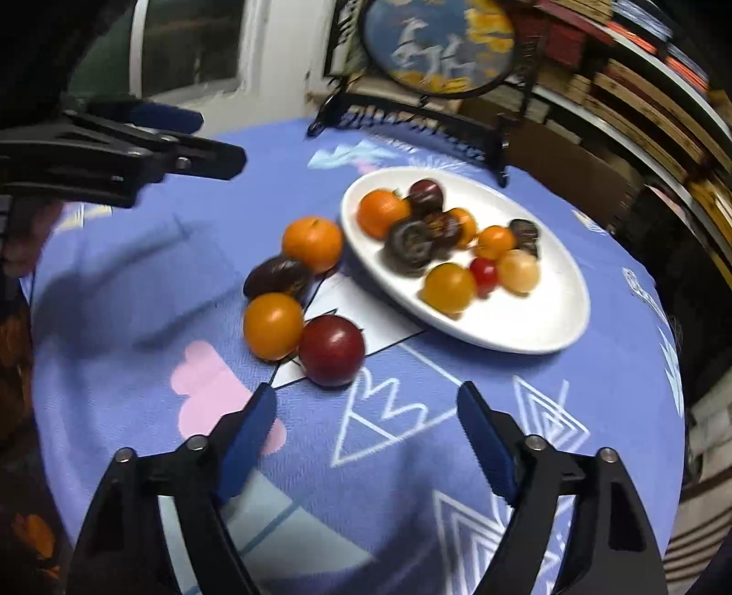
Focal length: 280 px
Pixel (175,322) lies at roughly 16.3 centimeters from the camera.
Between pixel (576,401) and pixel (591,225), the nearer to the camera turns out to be pixel (576,401).
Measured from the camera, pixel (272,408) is 11.2 centimeters away.
